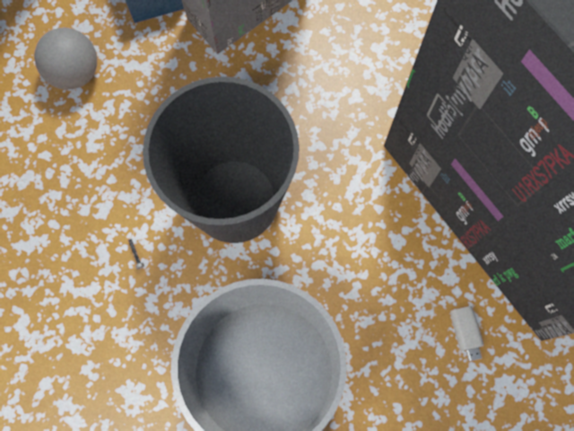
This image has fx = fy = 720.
How far is the plug seen at (467, 332) to the cup seen at (222, 156)? [cm] Just the number.
18.8
I'd like the distance from the camera to the ball seen at (65, 58). [cm] Just the number.
45.2
Work out how far the plug seen at (467, 332) is from the camera's viewpoint. [cm] Just the number.
43.8
What depth does the camera see the cup seen at (222, 156) at? [cm] Just the number.
46.0
How far off is the ball seen at (65, 58) from the point at (285, 386)? [cm] Just the number.
24.6
What is the distance between the point at (380, 186) and the point at (379, 112), measured point to point? [cm] Just the number.
5.2
